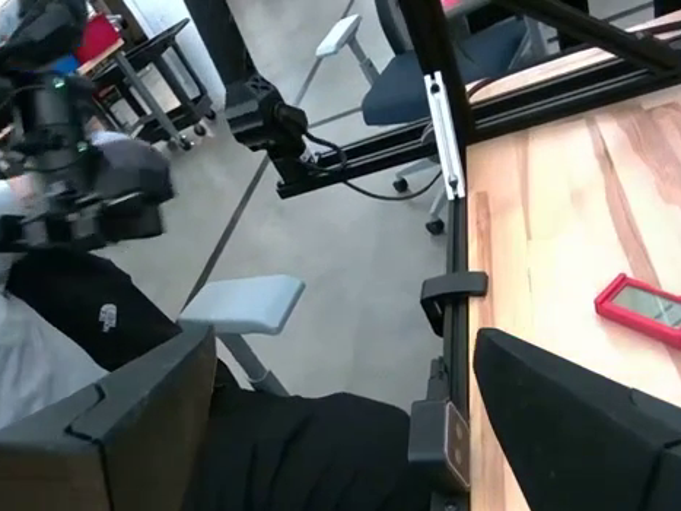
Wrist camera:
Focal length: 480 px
- tool tip to the red clock at pixel x=672, y=319, distance please
Reply in plain English.
- From the fingertips, the distance to the red clock at pixel x=672, y=319 comes to 325 millimeters.
